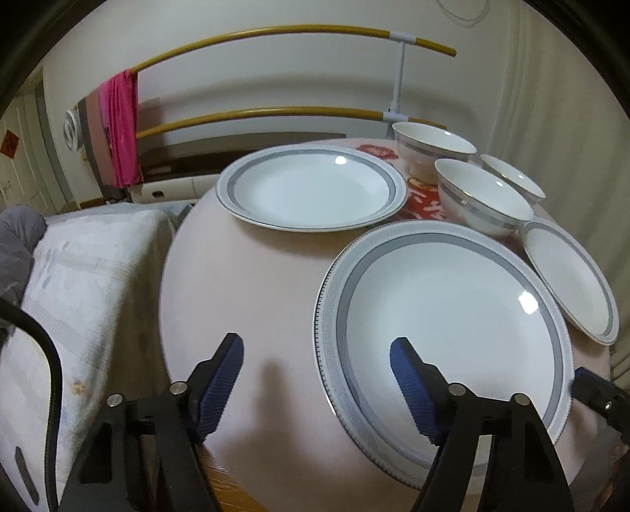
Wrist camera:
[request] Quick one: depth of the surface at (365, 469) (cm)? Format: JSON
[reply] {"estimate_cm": 10.8}
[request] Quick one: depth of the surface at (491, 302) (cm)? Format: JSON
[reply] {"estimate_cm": 18.1}
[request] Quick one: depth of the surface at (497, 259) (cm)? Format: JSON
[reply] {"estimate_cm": 19.0}
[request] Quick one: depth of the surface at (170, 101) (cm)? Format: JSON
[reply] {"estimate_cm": 119.4}
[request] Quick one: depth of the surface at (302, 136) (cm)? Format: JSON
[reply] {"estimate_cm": 132.4}
